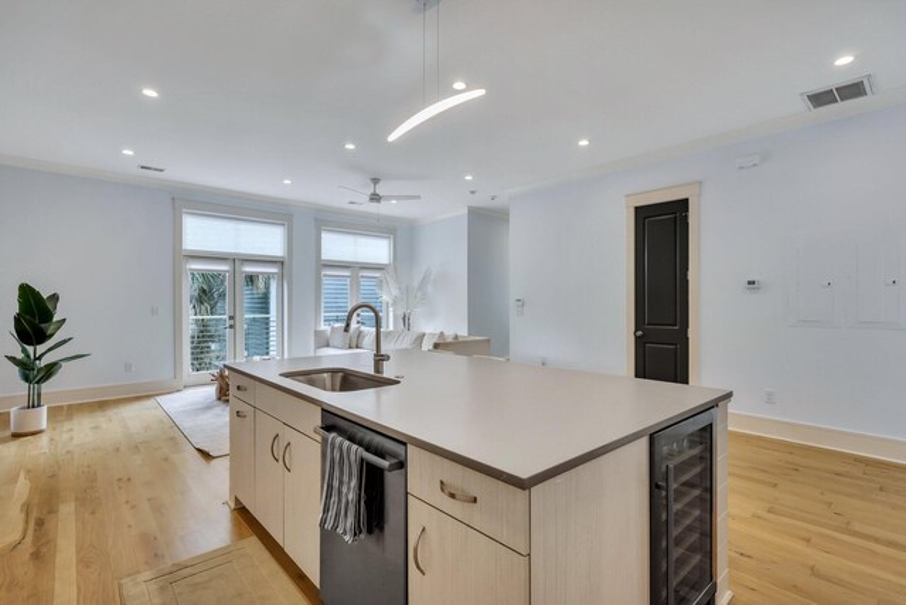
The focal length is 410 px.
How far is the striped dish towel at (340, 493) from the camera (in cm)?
135.5
